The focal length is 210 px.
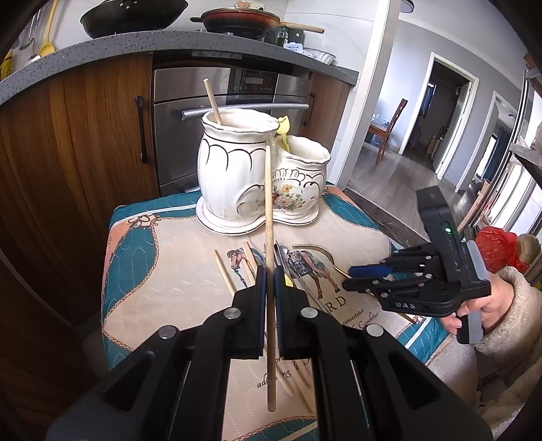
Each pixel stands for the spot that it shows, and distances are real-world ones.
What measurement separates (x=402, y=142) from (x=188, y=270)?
151.68 inches

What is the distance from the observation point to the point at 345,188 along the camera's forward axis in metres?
1.528

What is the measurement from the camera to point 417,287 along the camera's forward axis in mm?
161

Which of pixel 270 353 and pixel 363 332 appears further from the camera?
pixel 270 353

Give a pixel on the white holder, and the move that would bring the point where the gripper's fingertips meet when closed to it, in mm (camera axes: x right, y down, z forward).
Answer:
(257, 176), offset (-11, -83, 87)

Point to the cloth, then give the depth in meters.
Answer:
(169, 271), 0.224 meters

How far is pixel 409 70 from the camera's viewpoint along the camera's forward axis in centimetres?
208.6

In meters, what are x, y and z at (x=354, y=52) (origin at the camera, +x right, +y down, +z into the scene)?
(0.473, -0.929, 0.781)

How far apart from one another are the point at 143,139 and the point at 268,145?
305mm

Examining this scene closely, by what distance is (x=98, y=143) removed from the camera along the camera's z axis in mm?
285

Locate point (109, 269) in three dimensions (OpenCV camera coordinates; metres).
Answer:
(-0.201, 0.059, 0.204)

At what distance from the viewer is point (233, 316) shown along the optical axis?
0.075 metres

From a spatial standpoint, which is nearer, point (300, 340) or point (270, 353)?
point (300, 340)

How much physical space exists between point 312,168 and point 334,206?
0.156 meters

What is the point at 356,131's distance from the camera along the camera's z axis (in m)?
1.040

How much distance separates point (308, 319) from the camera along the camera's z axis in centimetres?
7.2

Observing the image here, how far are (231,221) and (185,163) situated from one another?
32.6 centimetres

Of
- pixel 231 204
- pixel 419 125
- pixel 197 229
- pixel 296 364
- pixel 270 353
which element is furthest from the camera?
pixel 419 125

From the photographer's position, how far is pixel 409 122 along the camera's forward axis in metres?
2.604
